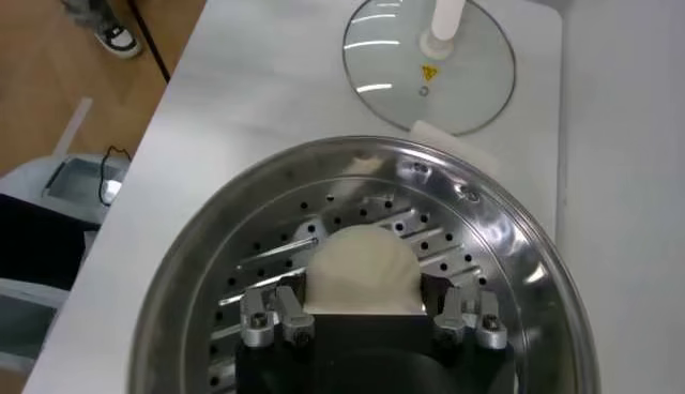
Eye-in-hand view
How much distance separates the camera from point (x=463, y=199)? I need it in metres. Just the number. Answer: 0.296
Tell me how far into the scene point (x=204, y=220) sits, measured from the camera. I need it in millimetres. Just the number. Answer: 239
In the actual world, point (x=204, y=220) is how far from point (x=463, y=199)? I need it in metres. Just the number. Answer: 0.203
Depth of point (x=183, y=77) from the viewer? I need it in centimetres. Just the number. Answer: 52.3
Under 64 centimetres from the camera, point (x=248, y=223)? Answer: yes
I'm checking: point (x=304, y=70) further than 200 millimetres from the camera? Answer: yes
